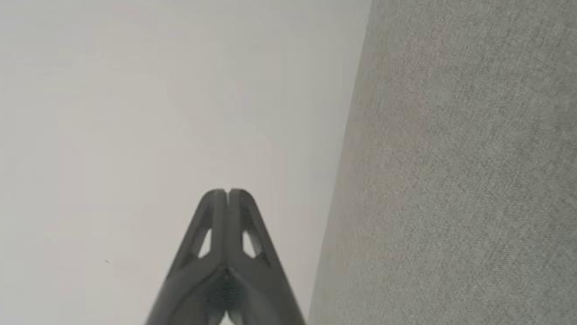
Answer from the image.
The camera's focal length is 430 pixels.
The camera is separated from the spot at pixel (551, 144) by 17.3 cm.
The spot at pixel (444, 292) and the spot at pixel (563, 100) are 12.1 cm apart.
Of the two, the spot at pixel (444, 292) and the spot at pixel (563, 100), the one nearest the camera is the spot at pixel (563, 100).
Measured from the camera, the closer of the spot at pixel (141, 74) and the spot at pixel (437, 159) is the spot at pixel (437, 159).
